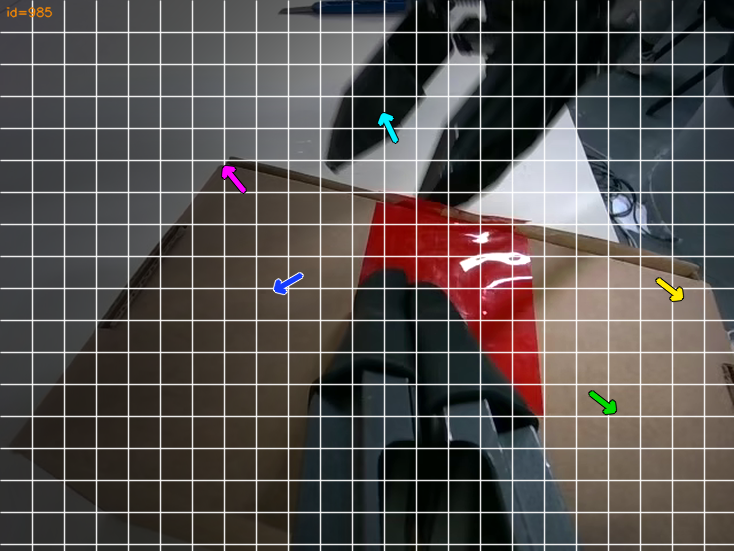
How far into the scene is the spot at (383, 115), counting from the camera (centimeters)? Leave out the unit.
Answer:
17.3
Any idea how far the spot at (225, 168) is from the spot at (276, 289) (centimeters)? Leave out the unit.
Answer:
5.1
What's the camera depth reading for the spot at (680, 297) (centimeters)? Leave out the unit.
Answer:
12.1
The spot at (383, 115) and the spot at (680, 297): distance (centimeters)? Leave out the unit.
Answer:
11.6
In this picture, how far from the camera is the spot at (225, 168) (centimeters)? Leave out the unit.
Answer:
14.2
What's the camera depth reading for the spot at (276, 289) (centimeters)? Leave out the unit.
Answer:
11.6
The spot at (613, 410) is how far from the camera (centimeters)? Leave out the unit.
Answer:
10.0
